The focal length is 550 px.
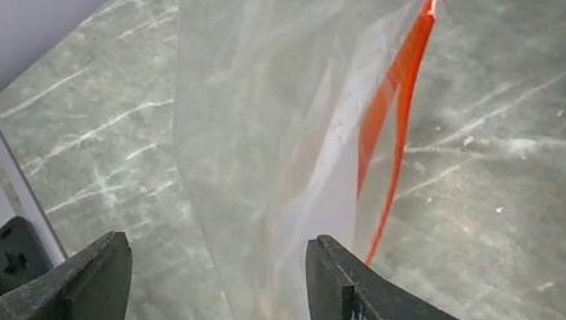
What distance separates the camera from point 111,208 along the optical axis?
15.89 inches

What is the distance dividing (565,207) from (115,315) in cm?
25.8

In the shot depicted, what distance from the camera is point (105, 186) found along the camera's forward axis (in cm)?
41.7

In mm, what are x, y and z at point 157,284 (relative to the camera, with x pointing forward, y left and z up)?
(358, 84, -83)

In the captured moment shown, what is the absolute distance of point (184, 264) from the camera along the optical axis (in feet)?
1.179

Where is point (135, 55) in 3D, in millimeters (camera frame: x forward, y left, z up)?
(485, 132, 93)

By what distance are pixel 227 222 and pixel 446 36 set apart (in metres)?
0.195

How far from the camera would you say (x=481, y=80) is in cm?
36.2

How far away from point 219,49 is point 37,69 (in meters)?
0.201

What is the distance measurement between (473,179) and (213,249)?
16.5 cm

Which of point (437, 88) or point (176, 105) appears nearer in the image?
point (437, 88)

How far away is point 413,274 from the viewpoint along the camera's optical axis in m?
0.311

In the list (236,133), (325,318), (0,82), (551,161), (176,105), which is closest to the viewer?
(325,318)

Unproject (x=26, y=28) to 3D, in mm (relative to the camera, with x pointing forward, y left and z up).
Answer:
(525, 253, 129)

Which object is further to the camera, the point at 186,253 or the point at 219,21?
the point at 219,21

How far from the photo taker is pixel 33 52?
0.543 meters

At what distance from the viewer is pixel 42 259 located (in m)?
0.389

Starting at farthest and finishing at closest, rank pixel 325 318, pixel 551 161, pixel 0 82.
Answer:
pixel 0 82
pixel 551 161
pixel 325 318

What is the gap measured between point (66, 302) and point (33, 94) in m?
0.457

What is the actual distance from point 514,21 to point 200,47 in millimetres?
234

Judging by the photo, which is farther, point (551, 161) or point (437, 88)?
point (437, 88)

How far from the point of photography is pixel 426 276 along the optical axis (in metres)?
0.309

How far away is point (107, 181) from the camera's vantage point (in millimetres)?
419
